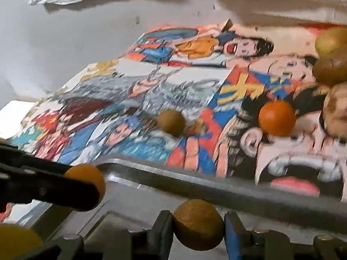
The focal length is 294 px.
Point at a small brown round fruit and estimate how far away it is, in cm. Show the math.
Position in the image: (198, 225)
Edge pixels: (198, 199), (198, 250)
Size in the image = 250 − 199 = 51 px
Actual size ≈ 2.6 cm
Depth = focal length × actual size / size in the image = 294 × 2.6 / 51 = 15.0 cm
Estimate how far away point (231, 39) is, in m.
0.457
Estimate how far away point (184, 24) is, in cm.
53.0
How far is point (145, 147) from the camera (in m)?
0.280
